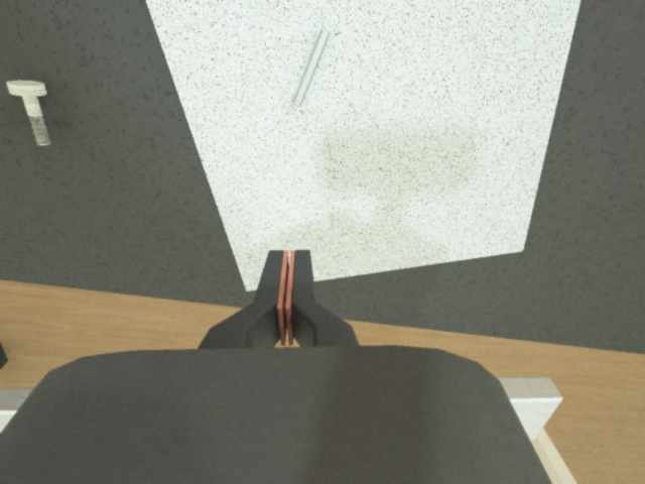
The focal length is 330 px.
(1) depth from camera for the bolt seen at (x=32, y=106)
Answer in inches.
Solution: 11.1
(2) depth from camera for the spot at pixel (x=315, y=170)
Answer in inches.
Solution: 13.4
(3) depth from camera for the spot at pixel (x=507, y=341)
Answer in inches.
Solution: 70.5
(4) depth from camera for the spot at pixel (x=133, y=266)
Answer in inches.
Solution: 15.5
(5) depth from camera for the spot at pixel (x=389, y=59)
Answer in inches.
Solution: 11.4
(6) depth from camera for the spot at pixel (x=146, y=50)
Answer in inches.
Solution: 10.9
